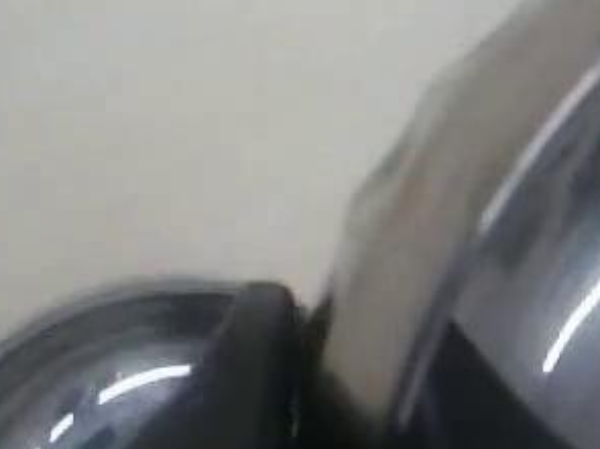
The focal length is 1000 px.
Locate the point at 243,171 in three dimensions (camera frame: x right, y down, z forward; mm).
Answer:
(-17, -16, 306)

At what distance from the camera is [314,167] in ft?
1.018

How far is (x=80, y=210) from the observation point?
0.298 meters

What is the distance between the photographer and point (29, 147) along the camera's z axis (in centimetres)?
29.4

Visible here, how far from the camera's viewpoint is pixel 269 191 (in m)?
0.308

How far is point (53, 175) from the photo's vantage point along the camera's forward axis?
0.296 m

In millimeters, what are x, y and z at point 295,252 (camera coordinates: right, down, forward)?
(-1, 9, 311)

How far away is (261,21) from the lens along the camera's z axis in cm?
30.4

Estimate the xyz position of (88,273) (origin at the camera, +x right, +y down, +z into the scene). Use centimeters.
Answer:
(-6.2, 1.4, 29.9)

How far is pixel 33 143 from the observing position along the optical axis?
0.964 feet

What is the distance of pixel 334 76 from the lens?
12.20 inches

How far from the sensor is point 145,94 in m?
0.299
